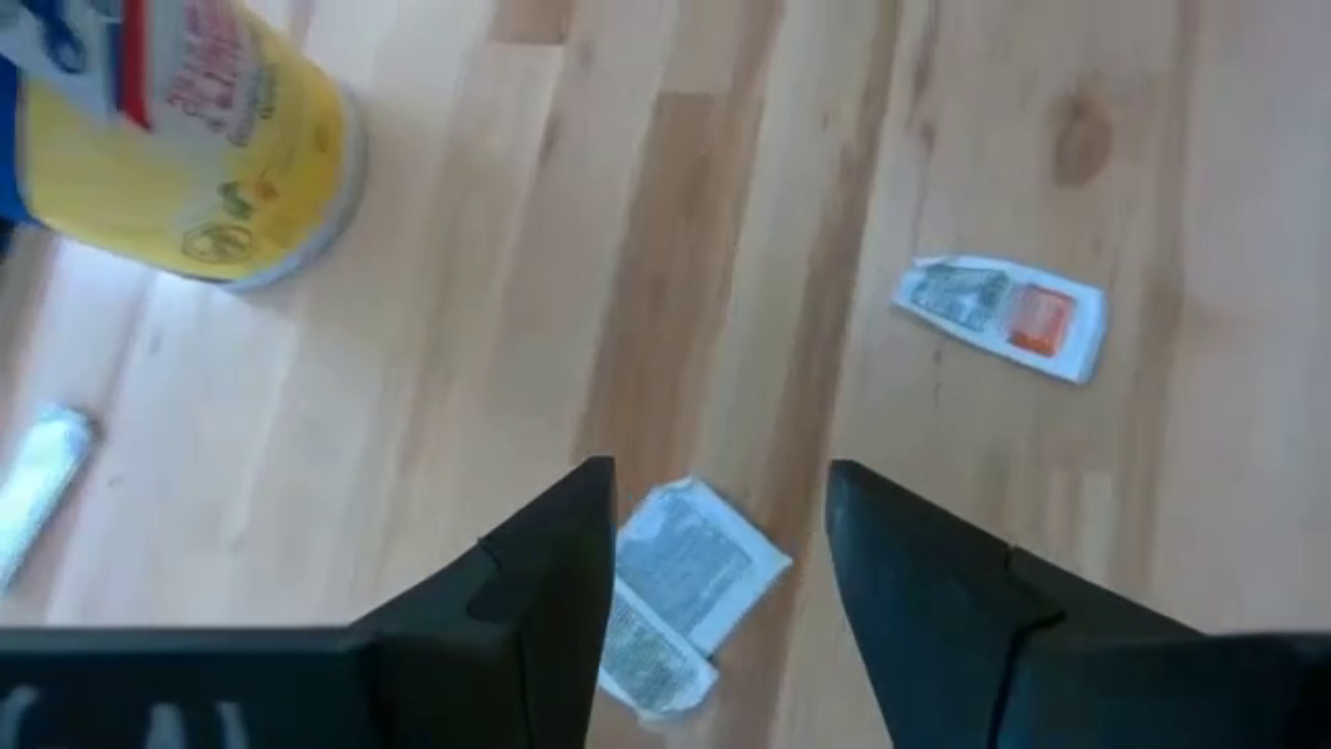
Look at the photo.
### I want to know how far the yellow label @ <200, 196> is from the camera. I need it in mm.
Around 232 millimeters.

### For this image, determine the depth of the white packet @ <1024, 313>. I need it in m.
Around 0.219 meters.

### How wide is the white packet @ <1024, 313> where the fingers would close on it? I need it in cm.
Around 3.1 centimeters.

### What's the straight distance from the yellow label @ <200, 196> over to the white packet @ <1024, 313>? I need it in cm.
Around 28.3 centimeters.

